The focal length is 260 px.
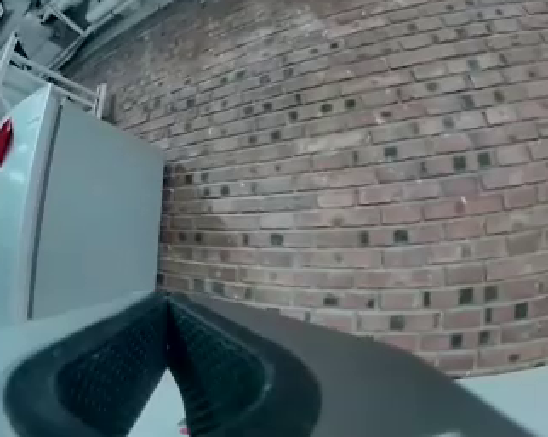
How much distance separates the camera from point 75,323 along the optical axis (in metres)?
0.07

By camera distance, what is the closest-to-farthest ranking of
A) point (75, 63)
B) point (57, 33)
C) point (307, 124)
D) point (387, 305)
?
point (387, 305) < point (307, 124) < point (57, 33) < point (75, 63)

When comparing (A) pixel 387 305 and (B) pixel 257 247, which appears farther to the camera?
(B) pixel 257 247

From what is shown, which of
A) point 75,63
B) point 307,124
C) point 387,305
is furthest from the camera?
point 75,63

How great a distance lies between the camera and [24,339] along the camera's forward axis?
5.1cm

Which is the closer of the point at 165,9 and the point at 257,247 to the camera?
the point at 257,247

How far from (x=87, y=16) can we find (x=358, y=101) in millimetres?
1625

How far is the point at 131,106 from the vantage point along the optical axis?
1.13 meters

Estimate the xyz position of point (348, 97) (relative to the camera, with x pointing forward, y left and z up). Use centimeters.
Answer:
(84.0, -26.5, 38.3)

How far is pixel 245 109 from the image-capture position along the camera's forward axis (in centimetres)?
93.9

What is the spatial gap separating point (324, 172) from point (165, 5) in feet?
4.52

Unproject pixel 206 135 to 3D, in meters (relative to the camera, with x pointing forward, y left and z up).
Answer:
(0.980, 0.256, 0.334)

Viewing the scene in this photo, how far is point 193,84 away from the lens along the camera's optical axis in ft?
3.36

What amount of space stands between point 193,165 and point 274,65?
20.33 inches

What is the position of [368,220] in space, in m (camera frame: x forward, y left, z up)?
(0.807, -0.277, -0.009)

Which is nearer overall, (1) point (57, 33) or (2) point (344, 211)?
(2) point (344, 211)

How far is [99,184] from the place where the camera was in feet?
2.08

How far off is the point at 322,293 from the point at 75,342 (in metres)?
0.81

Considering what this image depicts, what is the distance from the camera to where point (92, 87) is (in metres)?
1.27

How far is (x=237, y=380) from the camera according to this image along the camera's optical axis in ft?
0.26

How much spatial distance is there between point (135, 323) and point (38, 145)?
0.64m

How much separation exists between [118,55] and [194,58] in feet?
2.32

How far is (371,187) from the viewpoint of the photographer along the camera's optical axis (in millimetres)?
809
